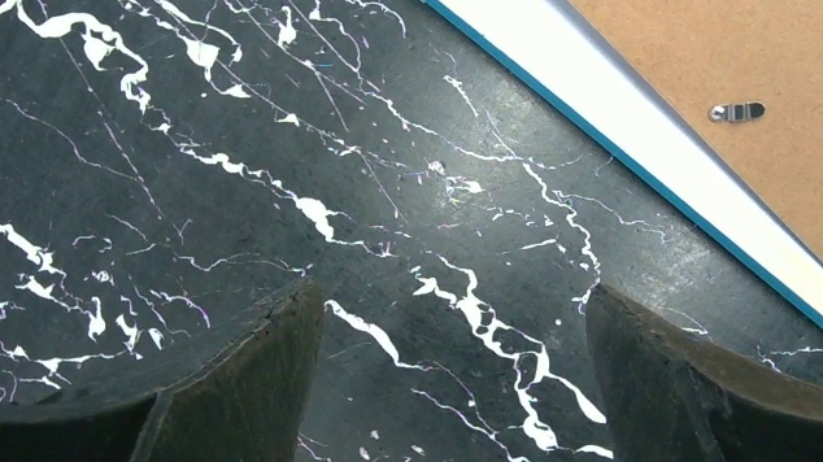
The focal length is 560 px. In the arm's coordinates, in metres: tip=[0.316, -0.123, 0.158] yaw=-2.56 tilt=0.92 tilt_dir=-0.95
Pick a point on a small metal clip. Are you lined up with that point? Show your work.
Small metal clip: pixel (744, 112)
Where the gripper would land if lowered vertically: (472, 268)
Error right in the picture ≈ 0.127 m
Error up in the picture ≈ 0.072 m
Picture right, in the arm's axes = (cos(yaw), sin(yaw)) = (cos(-2.56), sin(-2.56)) = (-0.836, -0.549)
Picture up, in the arm's axes = (-sin(yaw), cos(yaw)) = (0.549, -0.836)
Move = error right × picture right + error up × picture up = 0.127 × (-0.836, -0.549) + 0.072 × (0.549, -0.836) = (-0.067, -0.130) m
New position = tip + move = (0.316, -0.123) + (-0.067, -0.130) = (0.249, -0.253) m
Distance to move = √((-0.067)² + (-0.130)²) = 0.146 m
Lined up (within 0.02 m)? 0.146 ≥ 0.02, so no
